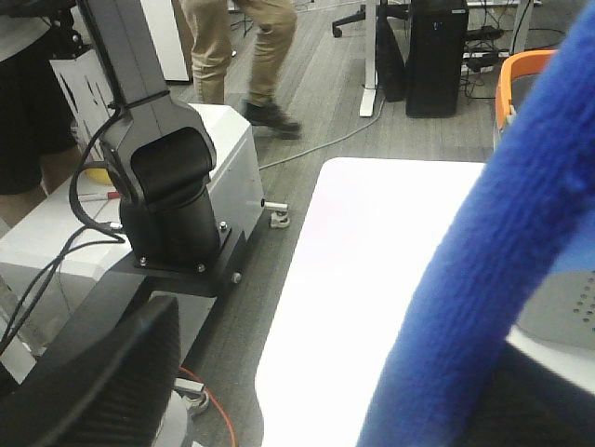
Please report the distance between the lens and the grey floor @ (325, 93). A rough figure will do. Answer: about 97 inches
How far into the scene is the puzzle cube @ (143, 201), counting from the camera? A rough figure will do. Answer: There isn't a puzzle cube in this view.
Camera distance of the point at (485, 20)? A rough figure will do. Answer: about 107 inches
